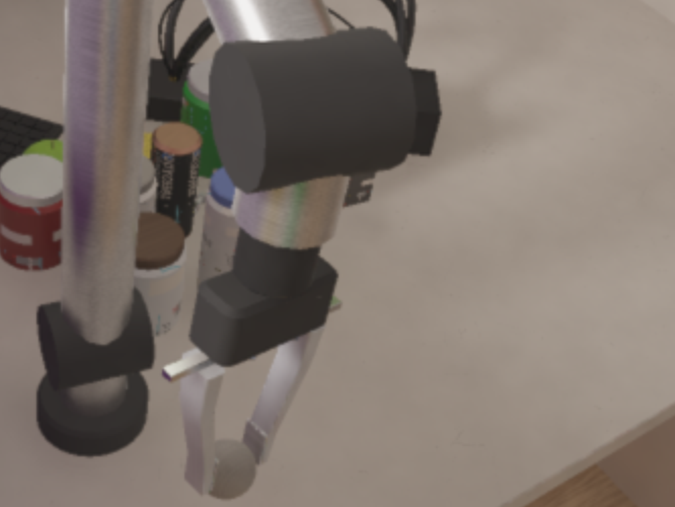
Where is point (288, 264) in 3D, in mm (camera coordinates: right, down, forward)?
(-27, 6, 643)

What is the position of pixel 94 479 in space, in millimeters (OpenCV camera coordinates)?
(-220, 204, 1076)

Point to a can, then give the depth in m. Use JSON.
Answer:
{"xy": [177, 171], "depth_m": 1.244}

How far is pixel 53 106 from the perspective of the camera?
4.808ft

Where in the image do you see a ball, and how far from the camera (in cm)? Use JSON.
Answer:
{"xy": [234, 469], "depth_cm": 74.7}

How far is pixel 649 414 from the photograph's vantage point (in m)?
1.240

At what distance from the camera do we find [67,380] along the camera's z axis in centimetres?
101.9

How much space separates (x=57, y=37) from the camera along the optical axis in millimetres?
1576

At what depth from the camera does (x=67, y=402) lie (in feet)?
3.546

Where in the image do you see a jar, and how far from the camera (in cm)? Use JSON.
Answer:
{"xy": [29, 211], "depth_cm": 119.2}

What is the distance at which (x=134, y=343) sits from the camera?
103.2cm

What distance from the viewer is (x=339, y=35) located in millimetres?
599

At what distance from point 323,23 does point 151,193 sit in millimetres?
637

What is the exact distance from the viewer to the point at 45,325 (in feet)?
3.373
